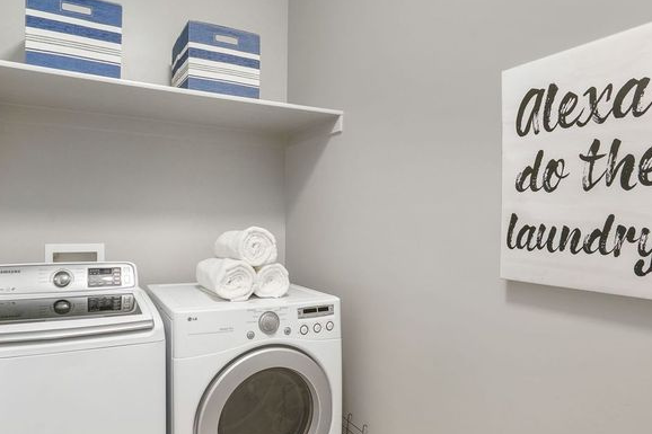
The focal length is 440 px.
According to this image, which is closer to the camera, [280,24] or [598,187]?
[598,187]

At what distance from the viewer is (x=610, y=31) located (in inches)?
42.8

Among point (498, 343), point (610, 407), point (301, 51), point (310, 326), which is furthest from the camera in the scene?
point (301, 51)

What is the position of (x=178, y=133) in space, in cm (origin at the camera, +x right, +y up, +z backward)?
(-75, 42, -221)

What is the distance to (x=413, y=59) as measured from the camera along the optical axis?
5.39ft

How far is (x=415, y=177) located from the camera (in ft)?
5.34

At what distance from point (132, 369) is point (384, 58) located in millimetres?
1447

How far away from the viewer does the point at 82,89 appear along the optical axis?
1.66 metres

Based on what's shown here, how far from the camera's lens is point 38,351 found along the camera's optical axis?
1.22 metres

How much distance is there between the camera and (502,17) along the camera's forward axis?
4.39 ft

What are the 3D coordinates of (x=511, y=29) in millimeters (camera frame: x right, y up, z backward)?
(525, 533, -1313)

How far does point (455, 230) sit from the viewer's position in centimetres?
147

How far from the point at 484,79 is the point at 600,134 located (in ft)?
1.36

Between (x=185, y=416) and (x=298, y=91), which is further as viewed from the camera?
(x=298, y=91)

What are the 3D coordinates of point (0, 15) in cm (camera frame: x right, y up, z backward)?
(-138, 85, -181)

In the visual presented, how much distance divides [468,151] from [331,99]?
34.3 inches

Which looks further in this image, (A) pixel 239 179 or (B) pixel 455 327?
(A) pixel 239 179

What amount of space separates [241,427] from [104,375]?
1.91 feet

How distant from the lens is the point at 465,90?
1446 mm

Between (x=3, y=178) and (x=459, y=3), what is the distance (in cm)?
193

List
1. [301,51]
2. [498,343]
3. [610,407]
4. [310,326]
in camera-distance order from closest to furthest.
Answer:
[610,407], [498,343], [310,326], [301,51]

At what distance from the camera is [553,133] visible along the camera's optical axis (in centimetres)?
117

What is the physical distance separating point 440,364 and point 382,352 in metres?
0.31
